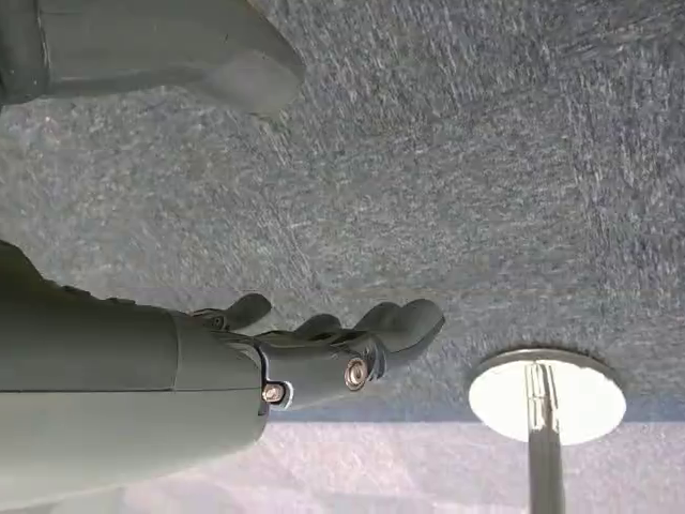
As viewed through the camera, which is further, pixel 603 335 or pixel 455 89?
pixel 603 335

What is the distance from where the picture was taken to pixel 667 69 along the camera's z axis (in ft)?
1.91

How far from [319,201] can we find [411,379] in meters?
0.52

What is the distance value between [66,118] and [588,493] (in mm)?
1536

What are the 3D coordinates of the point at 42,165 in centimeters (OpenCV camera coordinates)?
(-62.0, -18.9, 91.4)

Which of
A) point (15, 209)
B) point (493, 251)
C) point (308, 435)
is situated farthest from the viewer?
point (308, 435)

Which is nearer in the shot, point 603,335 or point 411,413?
point 603,335

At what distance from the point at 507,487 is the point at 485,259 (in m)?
0.89

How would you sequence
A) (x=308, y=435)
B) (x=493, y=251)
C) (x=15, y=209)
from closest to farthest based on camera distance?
(x=493, y=251)
(x=15, y=209)
(x=308, y=435)

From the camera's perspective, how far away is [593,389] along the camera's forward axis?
3.073 ft

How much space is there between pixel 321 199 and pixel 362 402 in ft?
2.07

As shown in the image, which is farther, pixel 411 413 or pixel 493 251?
pixel 411 413

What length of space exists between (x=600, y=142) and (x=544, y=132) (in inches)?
2.99

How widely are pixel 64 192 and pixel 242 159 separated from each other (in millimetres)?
450

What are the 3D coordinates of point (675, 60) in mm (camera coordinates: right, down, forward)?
(397, -235, 575)

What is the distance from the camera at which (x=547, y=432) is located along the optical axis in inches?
36.78

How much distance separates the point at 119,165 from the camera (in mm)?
867

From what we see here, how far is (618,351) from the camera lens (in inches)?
35.81

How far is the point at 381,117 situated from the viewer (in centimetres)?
69.6

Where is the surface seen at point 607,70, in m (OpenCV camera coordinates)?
(0.329, -0.233, 0.595)

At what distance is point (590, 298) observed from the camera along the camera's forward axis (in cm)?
83.9

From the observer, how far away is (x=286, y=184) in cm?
81.4

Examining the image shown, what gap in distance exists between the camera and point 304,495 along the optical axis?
5.655 ft
